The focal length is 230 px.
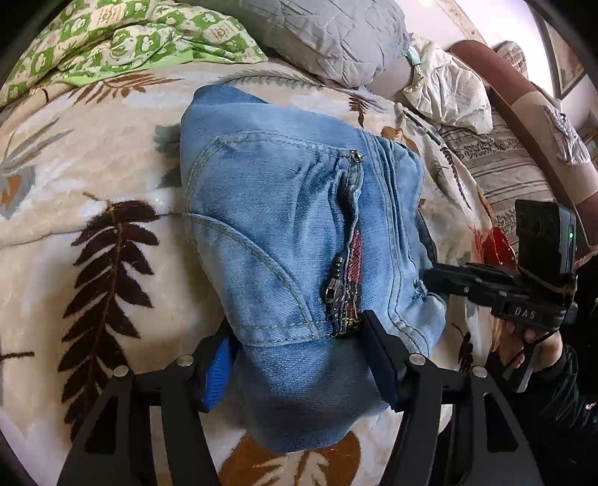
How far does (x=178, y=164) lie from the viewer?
149 mm

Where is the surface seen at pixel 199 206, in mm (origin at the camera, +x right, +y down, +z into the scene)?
(-45, -23, 96)

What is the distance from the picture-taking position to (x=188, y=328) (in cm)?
11.2

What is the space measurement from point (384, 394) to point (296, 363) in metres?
0.037

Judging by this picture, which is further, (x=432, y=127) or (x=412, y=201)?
(x=432, y=127)

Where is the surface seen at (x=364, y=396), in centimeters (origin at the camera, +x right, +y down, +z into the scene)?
(2.9, 6.1, 8.4)

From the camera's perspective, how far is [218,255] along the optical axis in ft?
0.291

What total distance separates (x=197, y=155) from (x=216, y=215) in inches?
1.62

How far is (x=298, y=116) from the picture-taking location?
132 millimetres

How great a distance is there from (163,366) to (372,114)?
1.570 ft

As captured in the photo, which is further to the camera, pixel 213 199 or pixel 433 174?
pixel 433 174

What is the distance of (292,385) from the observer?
0.262 feet

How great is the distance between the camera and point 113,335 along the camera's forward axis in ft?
0.290

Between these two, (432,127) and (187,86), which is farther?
(432,127)

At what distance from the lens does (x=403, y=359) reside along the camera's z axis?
0.244 ft

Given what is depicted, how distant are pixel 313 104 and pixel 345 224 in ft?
0.891

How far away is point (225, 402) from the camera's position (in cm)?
10.3
